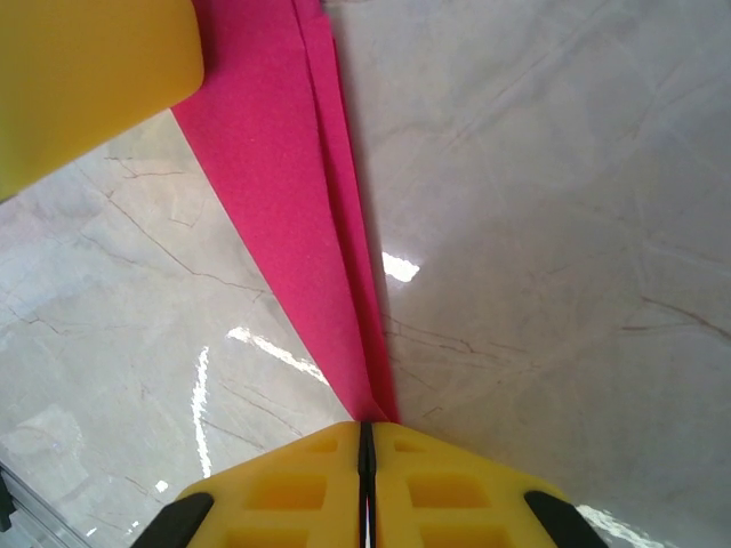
Sideways move to line up with the paper seen at (284, 170), please.
=> Left 0.015 meters
how far ahead of the gripper tips is the paper seen at (284, 170) along its axis
=> 0.010 meters
